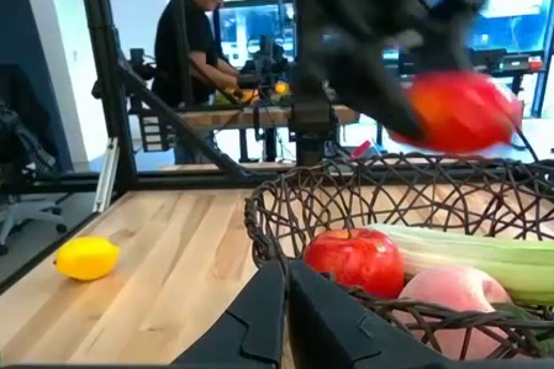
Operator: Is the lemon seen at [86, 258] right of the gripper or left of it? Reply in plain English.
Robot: In this image, the lemon seen at [86, 258] sits on the gripper's left.
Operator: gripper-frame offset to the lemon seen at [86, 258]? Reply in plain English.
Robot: In the end effector's own frame, reaching the lemon seen at [86, 258] takes a move of 20.5 cm left, 15.0 cm down and 32.1 cm forward.
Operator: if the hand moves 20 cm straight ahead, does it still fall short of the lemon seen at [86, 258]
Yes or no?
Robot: Yes
